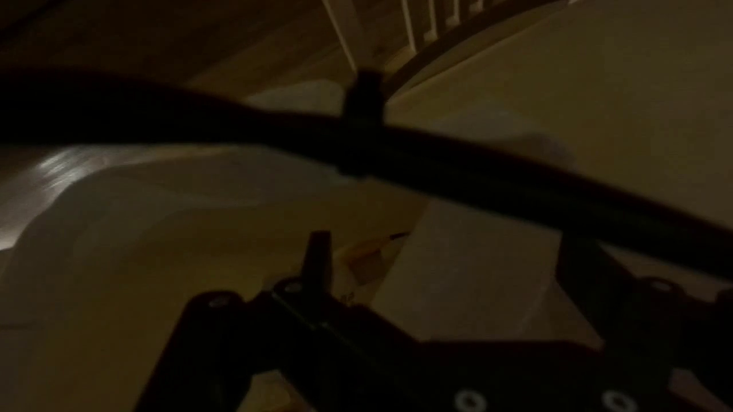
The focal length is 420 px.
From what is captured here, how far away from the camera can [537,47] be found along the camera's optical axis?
0.492m

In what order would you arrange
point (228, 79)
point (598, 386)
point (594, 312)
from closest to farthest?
1. point (598, 386)
2. point (594, 312)
3. point (228, 79)

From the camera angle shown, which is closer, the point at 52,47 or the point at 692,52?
the point at 692,52

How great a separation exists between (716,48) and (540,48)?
7.10 inches

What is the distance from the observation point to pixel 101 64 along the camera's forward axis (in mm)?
1824

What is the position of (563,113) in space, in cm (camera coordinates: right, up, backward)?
(21.8, 10.5, -47.1)

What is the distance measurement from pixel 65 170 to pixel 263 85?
918 millimetres

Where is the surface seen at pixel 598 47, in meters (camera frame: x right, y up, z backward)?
(0.262, 0.182, -0.479)

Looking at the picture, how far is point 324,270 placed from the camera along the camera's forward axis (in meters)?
0.130

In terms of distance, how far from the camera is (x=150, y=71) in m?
1.763

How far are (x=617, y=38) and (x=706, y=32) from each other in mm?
89

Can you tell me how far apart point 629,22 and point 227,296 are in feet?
1.803

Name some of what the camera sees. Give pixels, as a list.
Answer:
- brownish label (367, 266)
- black cable (458, 175)

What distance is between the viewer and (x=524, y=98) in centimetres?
48.3

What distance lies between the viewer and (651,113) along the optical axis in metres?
0.454

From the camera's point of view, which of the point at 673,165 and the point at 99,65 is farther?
the point at 99,65

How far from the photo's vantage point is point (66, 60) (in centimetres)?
186.7

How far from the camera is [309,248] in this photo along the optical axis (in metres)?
0.140
